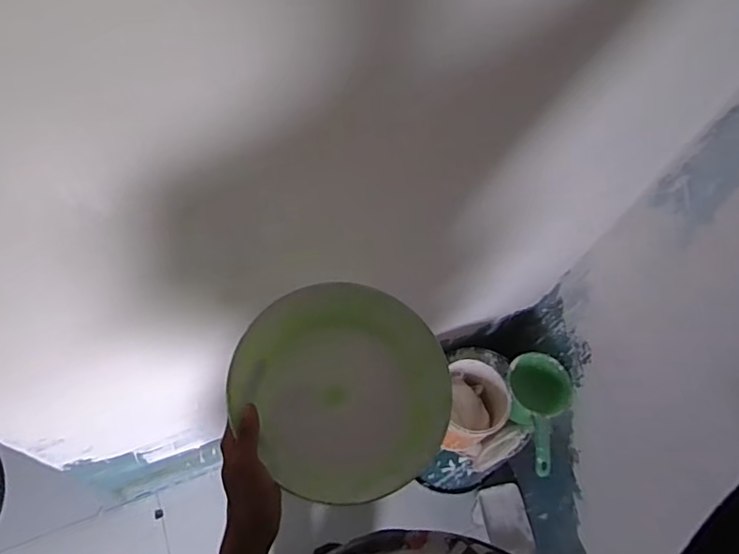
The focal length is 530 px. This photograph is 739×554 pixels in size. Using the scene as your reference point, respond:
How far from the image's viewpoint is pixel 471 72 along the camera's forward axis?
609mm

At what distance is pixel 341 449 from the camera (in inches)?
20.47

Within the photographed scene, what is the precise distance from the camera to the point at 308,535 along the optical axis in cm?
151.7

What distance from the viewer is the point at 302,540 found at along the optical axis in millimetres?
1513

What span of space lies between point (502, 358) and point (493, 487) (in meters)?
0.43

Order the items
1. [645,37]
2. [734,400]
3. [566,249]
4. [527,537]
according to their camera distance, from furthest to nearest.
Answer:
[527,537] → [566,249] → [734,400] → [645,37]

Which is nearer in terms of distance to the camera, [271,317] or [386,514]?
[271,317]

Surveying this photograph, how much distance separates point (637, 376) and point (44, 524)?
149.8 centimetres

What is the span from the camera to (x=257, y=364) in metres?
0.53

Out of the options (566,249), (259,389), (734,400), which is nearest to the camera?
(259,389)

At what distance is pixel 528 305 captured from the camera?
4.163 feet

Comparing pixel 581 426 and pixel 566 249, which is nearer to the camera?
pixel 566 249

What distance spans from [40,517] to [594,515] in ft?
4.57

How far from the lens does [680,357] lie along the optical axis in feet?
2.95

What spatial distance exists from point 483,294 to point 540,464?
1.271 ft

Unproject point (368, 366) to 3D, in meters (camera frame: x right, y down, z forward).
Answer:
(-0.001, 0.093, 0.551)

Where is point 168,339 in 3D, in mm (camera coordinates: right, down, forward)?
(-342, 106, 903)

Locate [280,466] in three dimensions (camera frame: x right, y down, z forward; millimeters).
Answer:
(-84, 178, 499)

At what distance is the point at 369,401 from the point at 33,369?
0.59m

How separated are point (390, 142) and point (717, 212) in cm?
49.9

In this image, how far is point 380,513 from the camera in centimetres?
146.0

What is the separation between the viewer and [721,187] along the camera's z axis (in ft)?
2.53

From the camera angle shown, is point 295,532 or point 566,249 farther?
point 295,532
